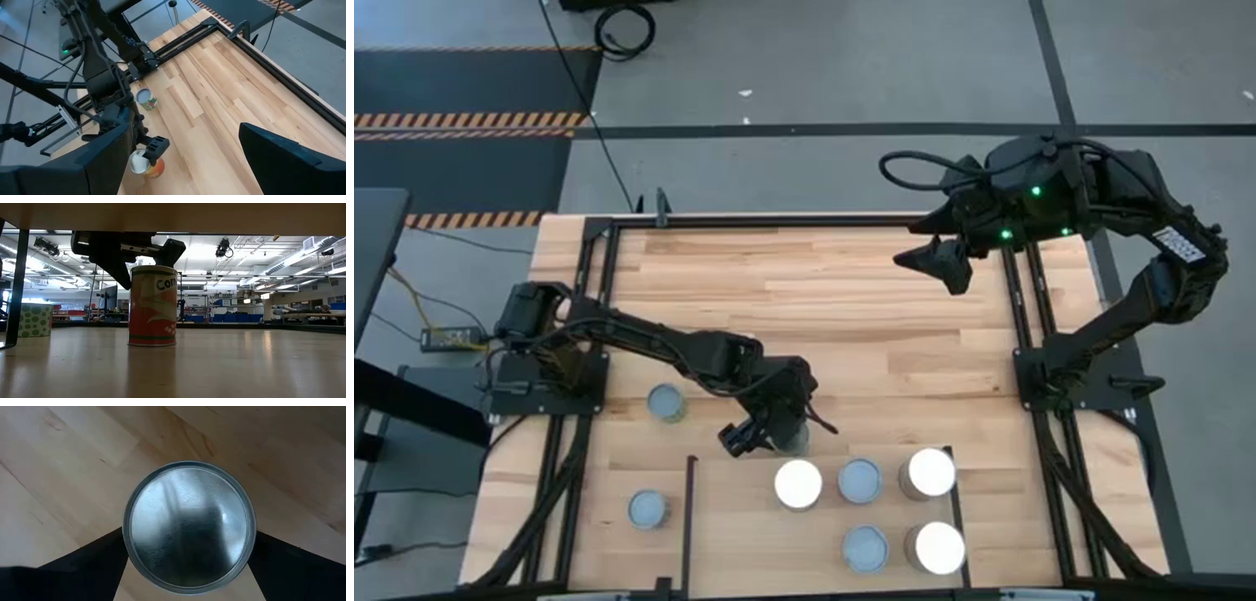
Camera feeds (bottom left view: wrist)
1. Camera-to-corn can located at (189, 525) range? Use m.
Roughly 0.085 m
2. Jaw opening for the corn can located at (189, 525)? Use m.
Roughly 0.063 m
